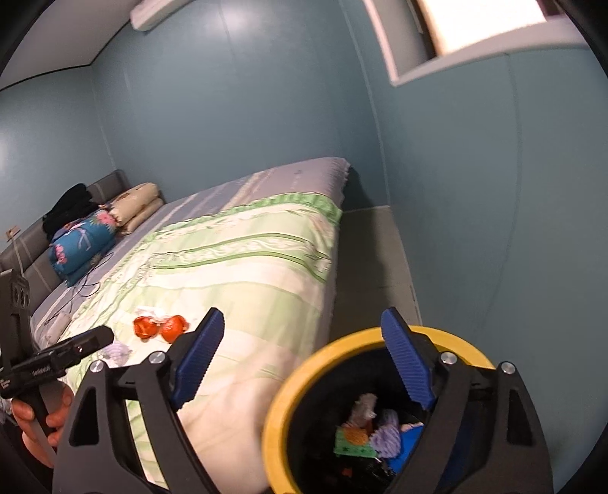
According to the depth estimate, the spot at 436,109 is 35.5 cm from the camera.
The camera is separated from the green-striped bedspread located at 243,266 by 54.2 cm.
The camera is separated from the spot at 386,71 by 67.9 cm.
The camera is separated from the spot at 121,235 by 158.7 cm.
